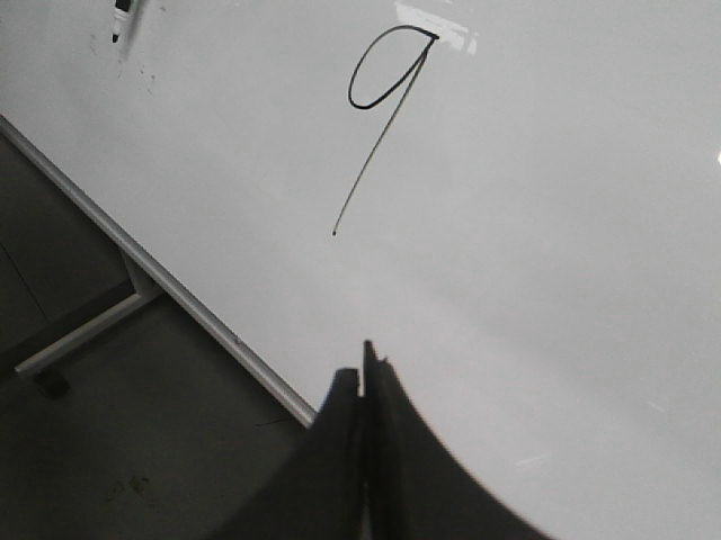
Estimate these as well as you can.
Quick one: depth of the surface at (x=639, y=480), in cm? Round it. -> around 31 cm
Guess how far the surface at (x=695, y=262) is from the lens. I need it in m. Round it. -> around 0.29 m
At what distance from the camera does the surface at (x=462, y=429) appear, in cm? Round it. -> around 38 cm
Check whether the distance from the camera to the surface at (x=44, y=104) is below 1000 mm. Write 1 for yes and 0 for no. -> 1
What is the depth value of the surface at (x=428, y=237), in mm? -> around 379 mm
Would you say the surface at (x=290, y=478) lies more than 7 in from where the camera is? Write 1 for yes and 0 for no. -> 0
